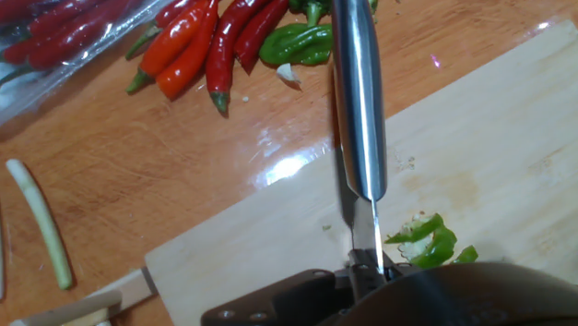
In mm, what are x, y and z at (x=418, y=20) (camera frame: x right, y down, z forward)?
(97, -106, 310)

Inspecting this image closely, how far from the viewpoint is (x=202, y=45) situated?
296 millimetres

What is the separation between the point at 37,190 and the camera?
0.966 ft

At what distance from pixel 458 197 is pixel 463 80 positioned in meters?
0.080

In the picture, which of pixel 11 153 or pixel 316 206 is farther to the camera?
pixel 11 153

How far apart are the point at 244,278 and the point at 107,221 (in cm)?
10.8

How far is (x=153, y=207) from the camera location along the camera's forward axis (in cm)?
29.5

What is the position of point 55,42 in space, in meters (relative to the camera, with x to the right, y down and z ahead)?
(-0.162, -0.084, 0.294)

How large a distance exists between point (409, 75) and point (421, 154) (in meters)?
0.064

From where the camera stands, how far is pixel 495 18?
30.8 centimetres

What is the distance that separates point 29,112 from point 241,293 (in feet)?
0.656

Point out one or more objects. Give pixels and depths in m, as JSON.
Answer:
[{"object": "knife", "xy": [358, 98], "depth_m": 0.181}, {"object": "board", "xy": [512, 135], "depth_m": 0.278}]

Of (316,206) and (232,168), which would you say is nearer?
(316,206)

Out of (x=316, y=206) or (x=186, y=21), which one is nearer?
(x=316, y=206)

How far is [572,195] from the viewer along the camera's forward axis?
269 millimetres

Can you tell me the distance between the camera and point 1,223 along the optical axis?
0.973 feet

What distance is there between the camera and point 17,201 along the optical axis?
299 millimetres

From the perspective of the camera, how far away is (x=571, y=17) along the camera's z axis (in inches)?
12.04
